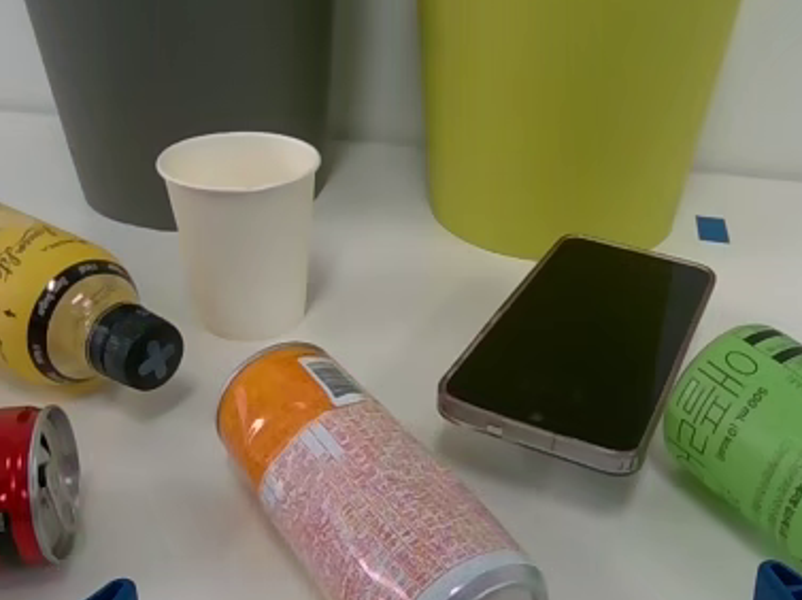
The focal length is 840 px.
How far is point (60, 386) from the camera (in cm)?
36.4
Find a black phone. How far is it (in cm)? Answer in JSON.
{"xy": [577, 347], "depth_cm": 33.8}
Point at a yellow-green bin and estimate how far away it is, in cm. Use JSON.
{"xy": [590, 9], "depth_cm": 39.8}
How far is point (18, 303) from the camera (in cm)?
33.3
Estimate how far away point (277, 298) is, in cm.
39.6
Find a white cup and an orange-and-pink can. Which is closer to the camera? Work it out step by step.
White cup: at (243, 228), depth ≈ 36.0 cm
Orange-and-pink can: at (375, 524), depth ≈ 23.9 cm
Compare the depths: 23.9 < 36.0
Answer: orange-and-pink can
